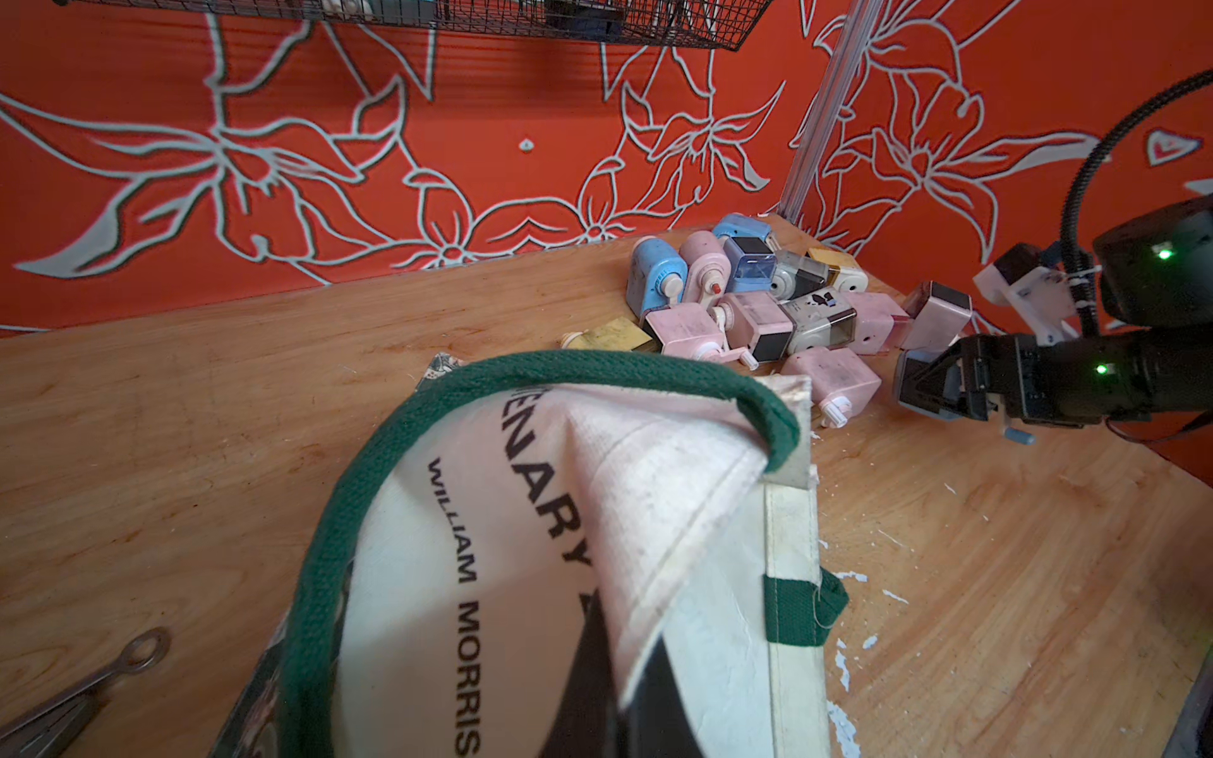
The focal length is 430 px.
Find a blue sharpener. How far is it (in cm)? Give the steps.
Location: (659, 266)
Edges: (629, 275), (684, 283)
Span in pixels = √((684 − 629)² + (283 − 275)²) = 56 px
Real span ≈ 7.0 cm
Distance from the camera = focal length × real span / span in pixels = 430 × 7.0 / 56 = 53.8 cm
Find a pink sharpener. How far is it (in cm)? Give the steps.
Location: (844, 380)
Edges: (808, 349), (860, 411)
Span in pixels = √((860 − 808)² + (411 − 349)²) = 81 px
Real span ≈ 8.2 cm
Distance from the camera = focal length × real span / span in pixels = 430 × 8.2 / 81 = 43.5 cm
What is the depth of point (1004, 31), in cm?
57.7
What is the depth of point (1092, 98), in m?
0.525
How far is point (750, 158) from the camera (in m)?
0.785
